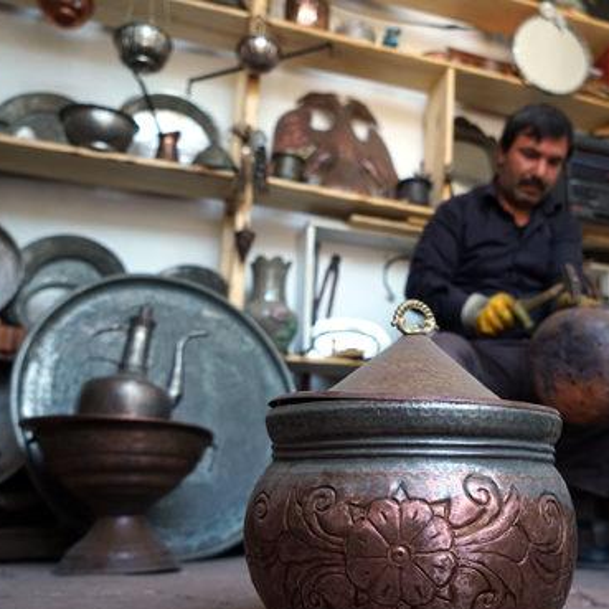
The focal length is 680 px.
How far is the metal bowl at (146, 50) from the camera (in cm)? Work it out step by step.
Edges: (114, 45), (173, 45)
Actual size ≈ 20.9 cm
Apparent size = 173 - 114 = 59 px
Depth = focal length × actual size / apparent size = 680 × 20.9 / 59 = 240.9 cm
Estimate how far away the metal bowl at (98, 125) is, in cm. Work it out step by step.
Edges: (58, 117), (136, 132)
Actual size ≈ 29.8 cm
Apparent size = √((136 - 58)² + (132 - 117)²) = 79 px
Depth = focal length × actual size / apparent size = 680 × 29.8 / 79 = 256.5 cm
